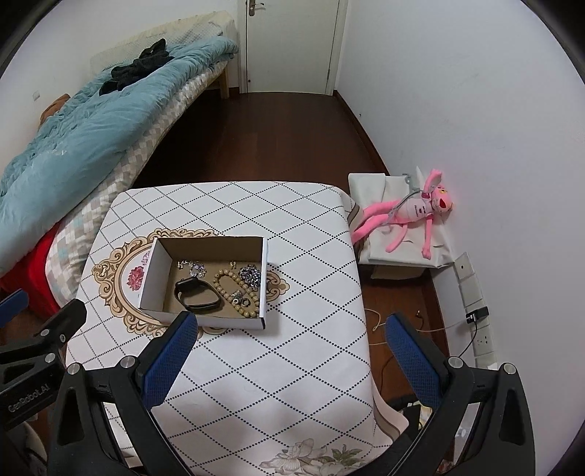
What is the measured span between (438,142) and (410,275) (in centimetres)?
53.3

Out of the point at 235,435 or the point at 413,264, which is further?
the point at 413,264

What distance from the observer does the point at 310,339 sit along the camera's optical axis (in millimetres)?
316

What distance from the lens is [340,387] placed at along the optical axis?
0.912 feet

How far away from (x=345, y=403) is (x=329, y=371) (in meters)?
0.058

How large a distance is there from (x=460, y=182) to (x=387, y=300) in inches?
20.59

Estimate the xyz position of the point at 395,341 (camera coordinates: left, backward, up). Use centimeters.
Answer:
(-4.9, -9.2, -4.4)

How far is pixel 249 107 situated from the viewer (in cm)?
162.1

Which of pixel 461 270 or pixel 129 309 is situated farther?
pixel 461 270

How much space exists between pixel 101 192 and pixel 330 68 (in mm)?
2158

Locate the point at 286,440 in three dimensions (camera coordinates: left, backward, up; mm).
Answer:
(6, -232, -268)

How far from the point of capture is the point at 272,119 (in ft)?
4.958

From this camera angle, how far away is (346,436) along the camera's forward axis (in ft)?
0.772

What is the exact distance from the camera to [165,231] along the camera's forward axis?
0.400 metres

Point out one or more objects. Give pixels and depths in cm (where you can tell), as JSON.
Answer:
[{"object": "white box", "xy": [369, 187], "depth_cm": 84.9}, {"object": "pink plush toy", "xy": [413, 212], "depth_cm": 72.0}, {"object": "wooden bead bracelet", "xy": [238, 289]}, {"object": "silver chain", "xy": [192, 267]}, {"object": "black wristband", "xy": [197, 293], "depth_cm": 33.9}]

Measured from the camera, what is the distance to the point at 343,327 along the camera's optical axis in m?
0.328

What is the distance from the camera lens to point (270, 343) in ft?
1.018
